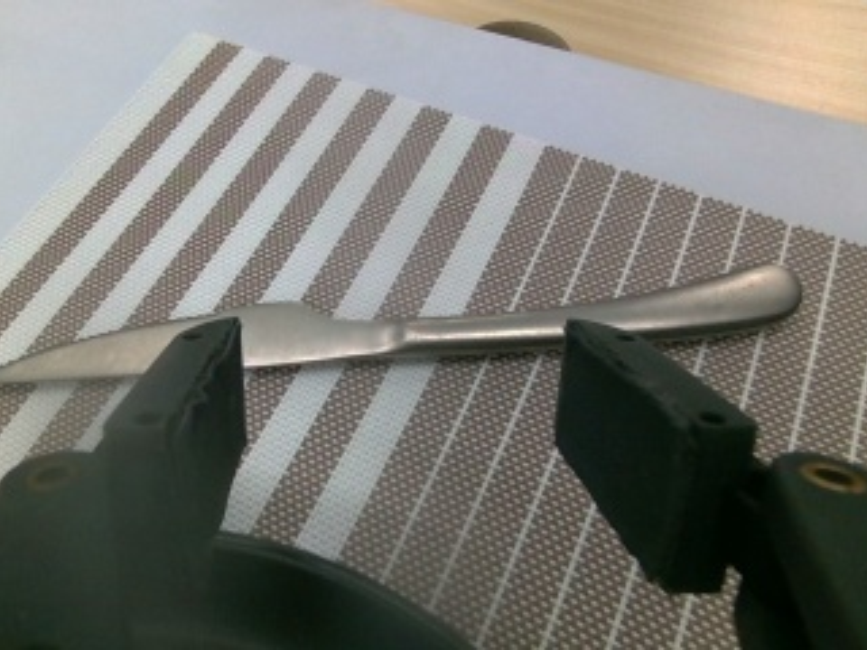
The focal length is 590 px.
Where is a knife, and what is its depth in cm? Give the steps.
Position in the image: (415, 329)
Endpoints: (40, 353), (799, 296)
Apparent size = √((799 - 40)² + (353 - 296)²) = 761 px
Physical size ≈ 21.7 cm
Depth = focal length · physical size / apparent size = 590 · 21.7 / 761 = 16.8 cm
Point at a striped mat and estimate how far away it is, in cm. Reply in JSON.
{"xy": [535, 448], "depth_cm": 15.2}
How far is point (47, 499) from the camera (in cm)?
6.3
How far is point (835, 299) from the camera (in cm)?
16.2
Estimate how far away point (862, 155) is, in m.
0.183
